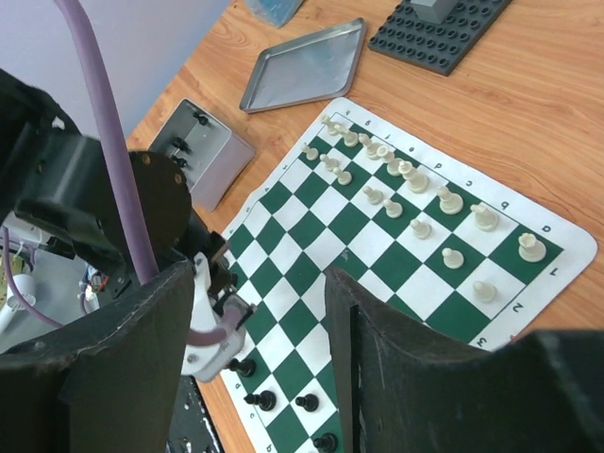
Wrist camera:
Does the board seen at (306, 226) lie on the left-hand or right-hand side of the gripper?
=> right
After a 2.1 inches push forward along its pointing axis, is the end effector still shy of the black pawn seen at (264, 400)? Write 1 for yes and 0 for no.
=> 0
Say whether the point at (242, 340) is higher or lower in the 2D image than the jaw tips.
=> lower
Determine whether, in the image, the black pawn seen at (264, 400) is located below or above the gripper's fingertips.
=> below
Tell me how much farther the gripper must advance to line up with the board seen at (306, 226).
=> 21.4 centimeters
